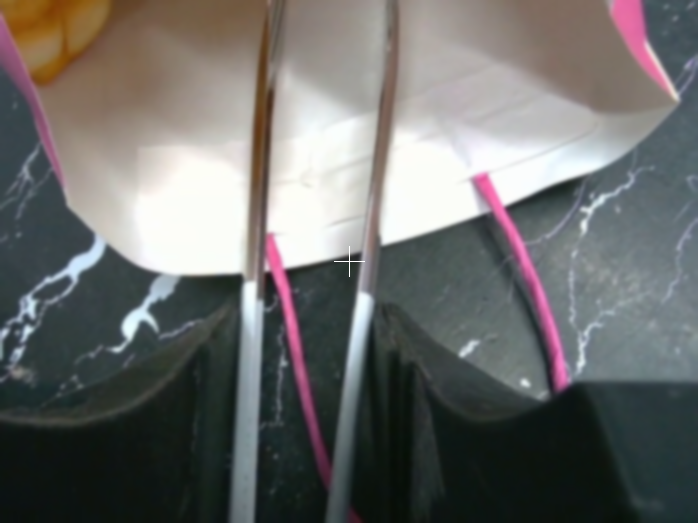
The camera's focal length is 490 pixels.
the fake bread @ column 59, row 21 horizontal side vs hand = left
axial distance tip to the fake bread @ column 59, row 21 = 6.3 centimeters
